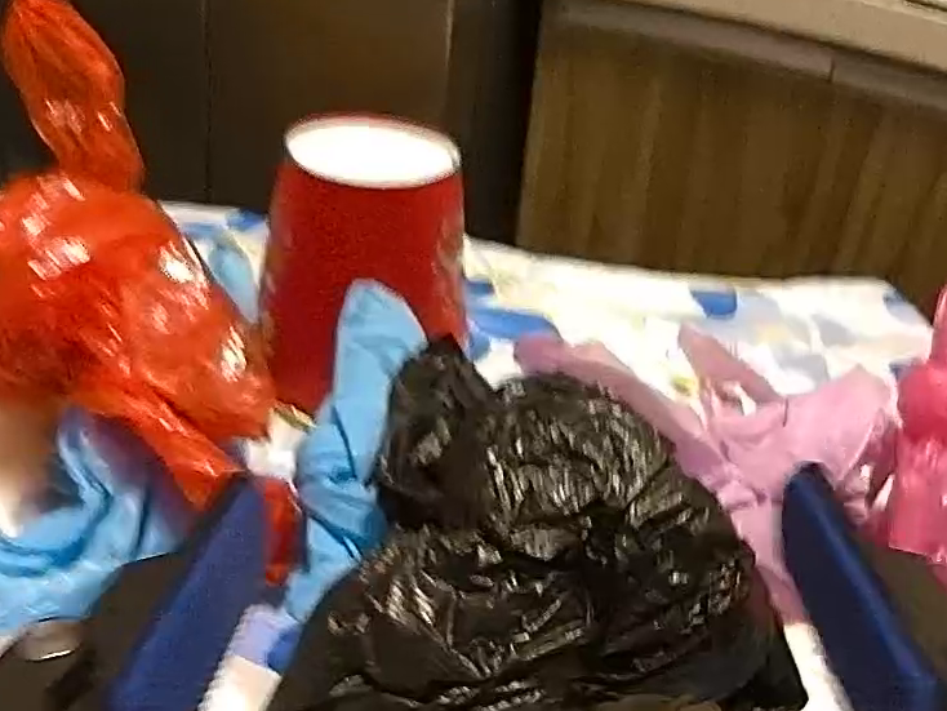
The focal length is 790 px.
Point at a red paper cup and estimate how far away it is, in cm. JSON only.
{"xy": [365, 245], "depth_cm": 21.4}
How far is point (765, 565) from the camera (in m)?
0.177
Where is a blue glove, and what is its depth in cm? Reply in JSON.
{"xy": [109, 516], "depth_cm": 16.0}
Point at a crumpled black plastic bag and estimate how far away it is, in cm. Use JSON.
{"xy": [534, 594], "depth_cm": 12.2}
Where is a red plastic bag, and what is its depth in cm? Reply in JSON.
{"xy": [83, 297], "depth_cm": 16.0}
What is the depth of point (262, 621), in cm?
16.5
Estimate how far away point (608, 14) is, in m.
0.795
